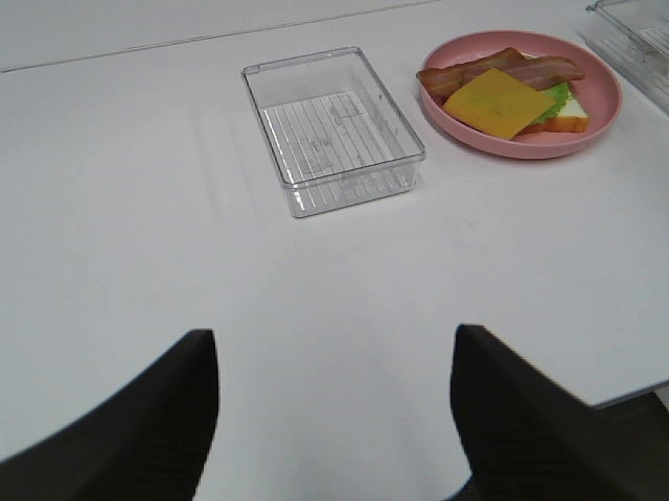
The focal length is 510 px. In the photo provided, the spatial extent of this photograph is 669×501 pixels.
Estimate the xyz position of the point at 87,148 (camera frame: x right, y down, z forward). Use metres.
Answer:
(-0.255, -0.082, 0.540)

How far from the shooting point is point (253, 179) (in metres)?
0.510

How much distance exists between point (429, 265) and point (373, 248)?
1.96 inches

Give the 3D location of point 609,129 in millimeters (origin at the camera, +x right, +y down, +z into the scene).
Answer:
(293, -104, 551)

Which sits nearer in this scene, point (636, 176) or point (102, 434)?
point (102, 434)

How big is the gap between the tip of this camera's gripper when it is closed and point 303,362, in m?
0.272

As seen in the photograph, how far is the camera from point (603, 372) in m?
0.376

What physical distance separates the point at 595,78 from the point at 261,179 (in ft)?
1.255

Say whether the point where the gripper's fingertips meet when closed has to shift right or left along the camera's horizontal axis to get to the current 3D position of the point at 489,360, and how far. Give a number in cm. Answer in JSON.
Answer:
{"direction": "right", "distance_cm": 3.0}

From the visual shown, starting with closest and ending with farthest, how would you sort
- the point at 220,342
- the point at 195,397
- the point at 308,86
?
the point at 195,397, the point at 220,342, the point at 308,86

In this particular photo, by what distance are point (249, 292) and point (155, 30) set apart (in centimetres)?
44.6

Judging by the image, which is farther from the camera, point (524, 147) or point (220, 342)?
point (524, 147)

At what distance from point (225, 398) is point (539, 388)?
1.026 ft

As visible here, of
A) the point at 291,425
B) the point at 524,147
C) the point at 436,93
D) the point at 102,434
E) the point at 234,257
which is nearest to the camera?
the point at 102,434

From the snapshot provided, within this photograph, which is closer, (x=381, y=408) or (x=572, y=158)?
(x=381, y=408)

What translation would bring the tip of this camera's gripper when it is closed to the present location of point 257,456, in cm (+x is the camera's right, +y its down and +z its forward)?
(-4.9, 11.9, 22.0)

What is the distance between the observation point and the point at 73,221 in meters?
0.474

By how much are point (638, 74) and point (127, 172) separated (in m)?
0.571

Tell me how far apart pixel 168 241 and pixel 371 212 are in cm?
18.5

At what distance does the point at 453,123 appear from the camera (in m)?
0.521

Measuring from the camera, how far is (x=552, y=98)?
537 millimetres

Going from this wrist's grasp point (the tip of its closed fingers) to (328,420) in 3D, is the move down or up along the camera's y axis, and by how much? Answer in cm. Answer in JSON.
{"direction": "down", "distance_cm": 10.0}

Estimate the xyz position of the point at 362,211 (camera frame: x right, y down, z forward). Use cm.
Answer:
(2.8, -1.5, 48.1)

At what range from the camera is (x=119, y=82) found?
0.616 m

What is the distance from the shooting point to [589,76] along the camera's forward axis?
57.9 cm

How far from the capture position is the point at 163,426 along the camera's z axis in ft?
0.280

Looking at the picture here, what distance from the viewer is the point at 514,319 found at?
40.4 cm
